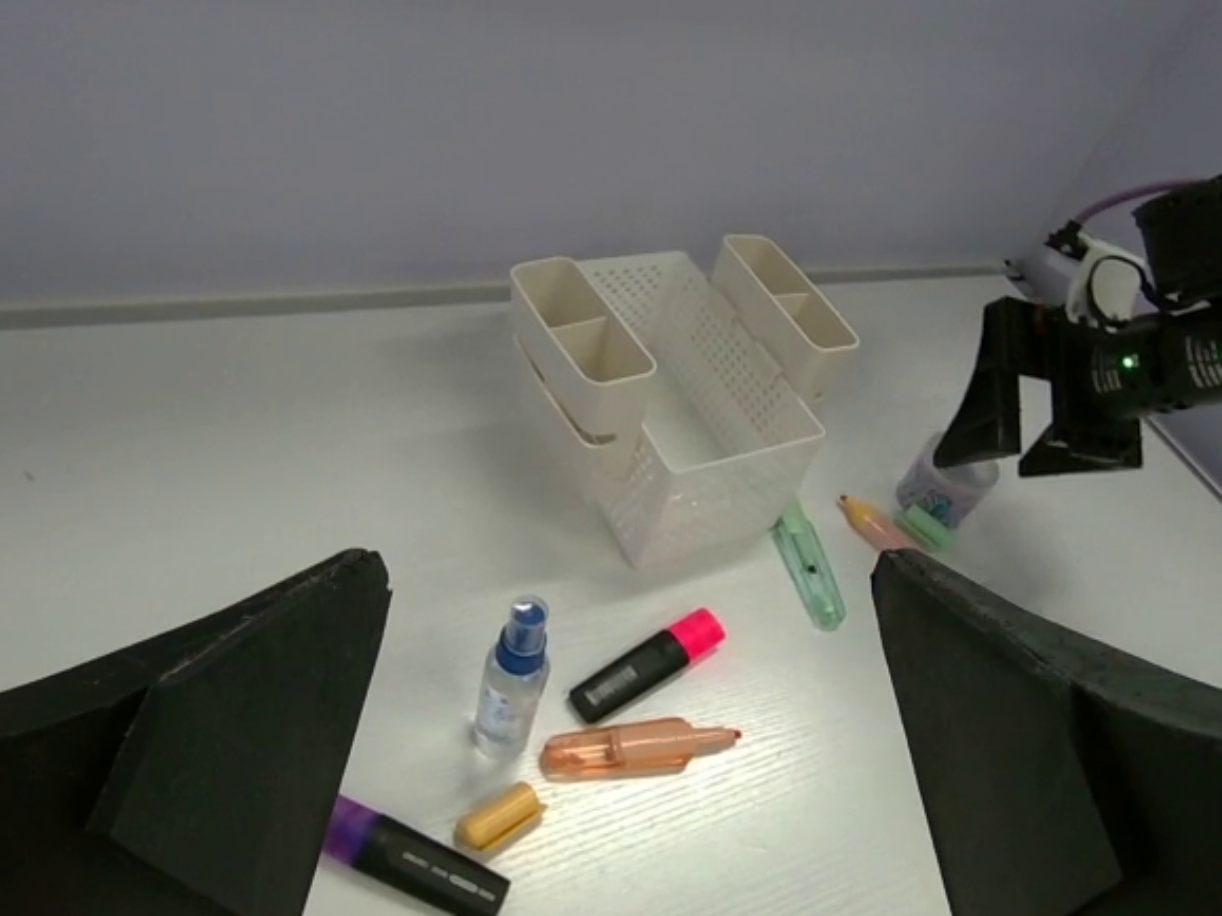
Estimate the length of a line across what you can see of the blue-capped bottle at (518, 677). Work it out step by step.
True size ≈ 2.9 cm
Edges: (484, 670), (543, 683)
Apparent size = sqrt((543 - 484)^2 + (683 - 670)^2) = 60 px
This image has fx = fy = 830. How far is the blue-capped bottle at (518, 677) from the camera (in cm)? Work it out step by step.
Depth = focal length * true size / apparent size = 830 * 2.9 / 60 = 40.1 cm
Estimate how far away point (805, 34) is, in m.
0.661
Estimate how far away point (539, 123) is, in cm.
63.7
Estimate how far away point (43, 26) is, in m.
0.476
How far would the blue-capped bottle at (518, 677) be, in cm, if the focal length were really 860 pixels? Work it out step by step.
Depth = focal length * true size / apparent size = 860 * 2.9 / 60 = 41.6 cm
